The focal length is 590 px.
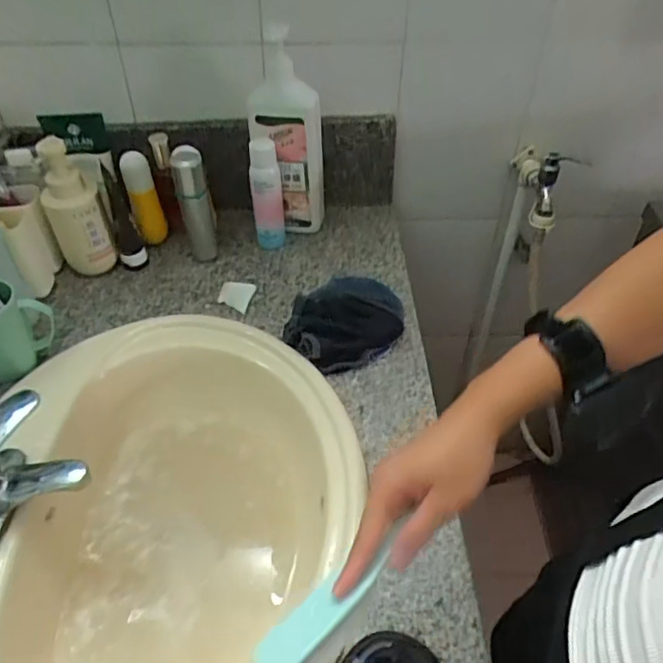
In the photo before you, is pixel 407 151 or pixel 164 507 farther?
pixel 407 151

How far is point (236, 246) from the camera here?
901 mm

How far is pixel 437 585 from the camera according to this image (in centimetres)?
56.4

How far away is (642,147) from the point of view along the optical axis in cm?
99.8

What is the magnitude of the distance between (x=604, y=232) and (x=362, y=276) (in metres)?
0.49

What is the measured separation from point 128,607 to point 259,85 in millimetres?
667

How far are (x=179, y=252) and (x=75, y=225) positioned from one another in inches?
6.40

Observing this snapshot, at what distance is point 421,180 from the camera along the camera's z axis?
38.85 inches

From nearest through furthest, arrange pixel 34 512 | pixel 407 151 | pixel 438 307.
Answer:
pixel 34 512 → pixel 407 151 → pixel 438 307

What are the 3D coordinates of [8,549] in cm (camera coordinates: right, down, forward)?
(-31.6, 21.3, 57.7)

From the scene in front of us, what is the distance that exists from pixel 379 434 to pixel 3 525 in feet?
1.30

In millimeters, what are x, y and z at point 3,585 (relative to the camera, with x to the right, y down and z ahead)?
(-308, 239, 555)

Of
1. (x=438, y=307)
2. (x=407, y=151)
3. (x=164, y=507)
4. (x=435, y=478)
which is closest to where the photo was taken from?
(x=435, y=478)

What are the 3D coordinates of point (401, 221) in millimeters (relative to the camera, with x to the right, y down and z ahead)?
(121, -189, 1020)

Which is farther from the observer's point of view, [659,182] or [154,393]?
[659,182]

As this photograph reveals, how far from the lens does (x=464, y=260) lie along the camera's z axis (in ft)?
3.77

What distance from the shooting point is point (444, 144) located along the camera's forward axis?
0.96 meters

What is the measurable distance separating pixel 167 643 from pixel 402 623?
24.6cm

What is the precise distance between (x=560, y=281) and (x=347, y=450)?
589 millimetres

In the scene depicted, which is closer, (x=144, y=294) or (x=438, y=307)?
(x=144, y=294)

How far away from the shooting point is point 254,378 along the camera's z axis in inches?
29.65

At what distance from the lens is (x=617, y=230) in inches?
41.66

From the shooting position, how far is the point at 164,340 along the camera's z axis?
758 mm
